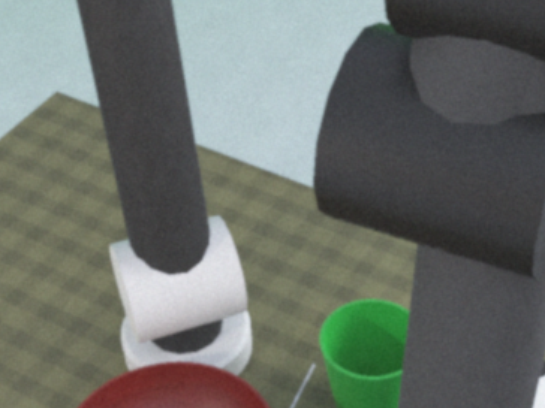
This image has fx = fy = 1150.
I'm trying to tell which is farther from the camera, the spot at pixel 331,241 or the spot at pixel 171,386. the spot at pixel 331,241
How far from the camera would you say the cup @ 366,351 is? About 103.3 cm from the camera.
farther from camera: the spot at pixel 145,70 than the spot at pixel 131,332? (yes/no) no
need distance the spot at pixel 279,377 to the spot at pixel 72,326 I get 21.2 cm.
